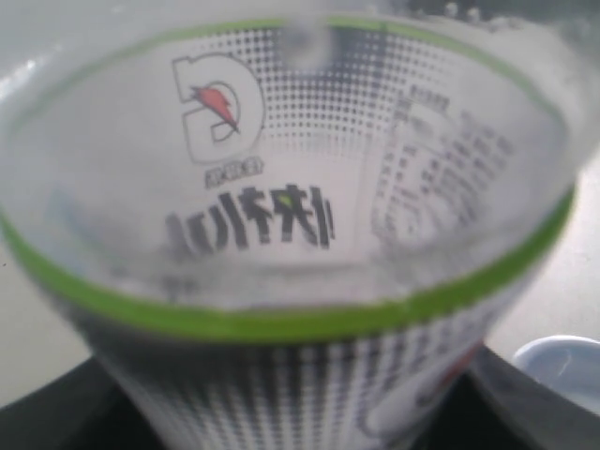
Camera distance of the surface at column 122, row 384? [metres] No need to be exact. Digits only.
0.07

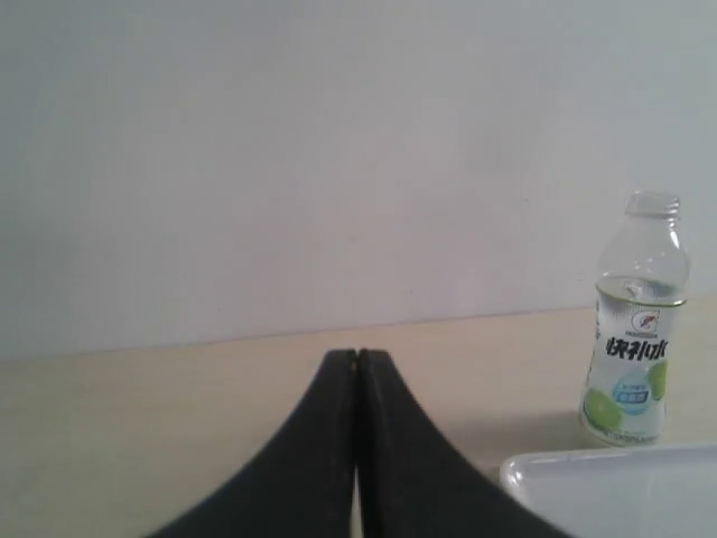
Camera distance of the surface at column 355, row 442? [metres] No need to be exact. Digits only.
0.10

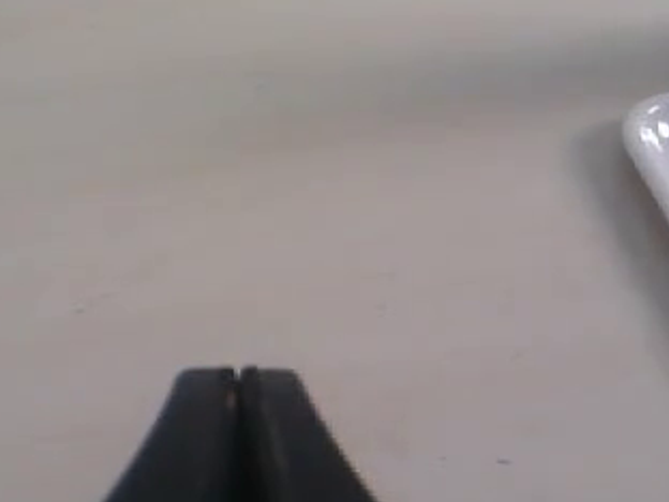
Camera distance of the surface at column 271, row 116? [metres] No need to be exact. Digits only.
0.45

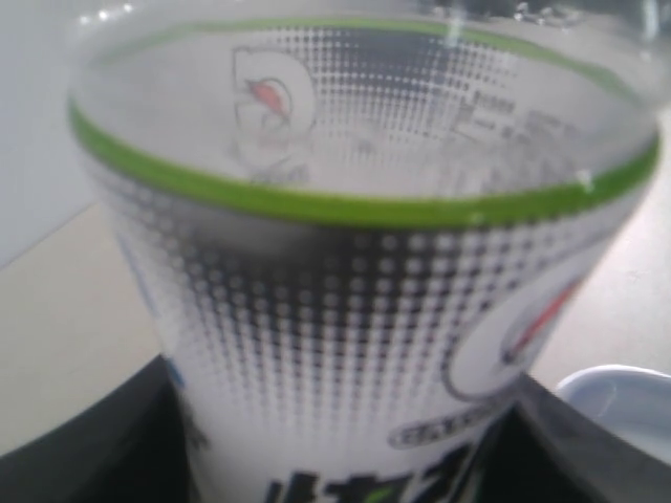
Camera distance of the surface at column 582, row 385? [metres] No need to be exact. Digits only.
0.17

